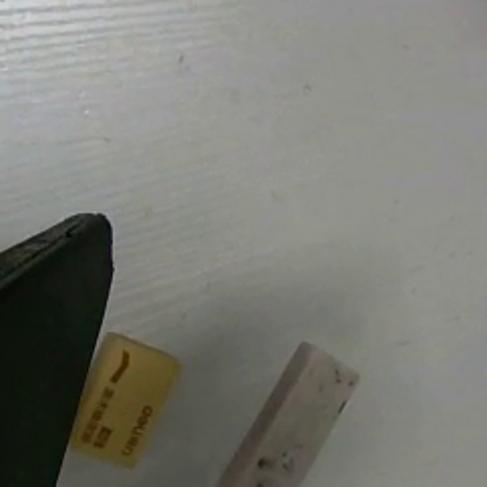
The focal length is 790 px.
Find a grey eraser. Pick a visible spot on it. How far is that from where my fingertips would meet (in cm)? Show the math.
Where the fingertips would meet: pixel (326, 235), depth ≈ 14.9 cm
Grey eraser: pixel (288, 431), depth ≈ 24.9 cm
Ahead = object depth - fingertip depth = 24.9 - 14.9 = 10.0 cm
Right of the fingertips ≈ -1.6 cm
Down from the fingertips ≈ 7.3 cm
Straight-line distance = √(ahead² + right² + down²) = √(10.0² + (-1.6)² + 7.3²) = 12.5 cm
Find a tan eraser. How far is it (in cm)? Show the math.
Position in the image: (123, 399)
Edge pixels: (100, 458), (145, 344)
Size in the image = √((145 - 100)² + (458 - 344)²) = 123 px
Real size ≈ 3.4 cm
Depth = focal length × real size / size in the image = 790 × 3.4 / 123 = 21.8 cm
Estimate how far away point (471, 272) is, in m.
0.295
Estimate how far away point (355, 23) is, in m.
0.270
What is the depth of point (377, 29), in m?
0.274
